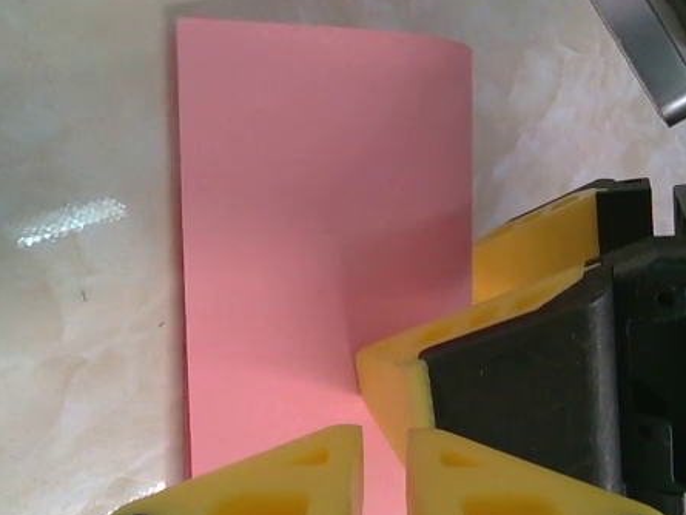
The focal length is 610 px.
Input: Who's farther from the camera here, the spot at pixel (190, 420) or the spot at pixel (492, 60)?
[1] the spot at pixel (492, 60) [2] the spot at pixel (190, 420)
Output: [1] the spot at pixel (492, 60)
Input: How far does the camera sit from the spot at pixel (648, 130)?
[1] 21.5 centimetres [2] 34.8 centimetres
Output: [2] 34.8 centimetres
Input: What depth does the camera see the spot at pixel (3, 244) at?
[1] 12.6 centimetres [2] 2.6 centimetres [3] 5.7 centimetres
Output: [1] 12.6 centimetres
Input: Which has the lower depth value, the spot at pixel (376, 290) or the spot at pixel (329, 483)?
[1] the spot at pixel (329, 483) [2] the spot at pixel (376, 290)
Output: [1] the spot at pixel (329, 483)
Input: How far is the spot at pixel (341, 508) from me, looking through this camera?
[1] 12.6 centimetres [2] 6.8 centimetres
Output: [2] 6.8 centimetres
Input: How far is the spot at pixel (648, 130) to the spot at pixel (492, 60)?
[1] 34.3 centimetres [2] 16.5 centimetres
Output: [2] 16.5 centimetres
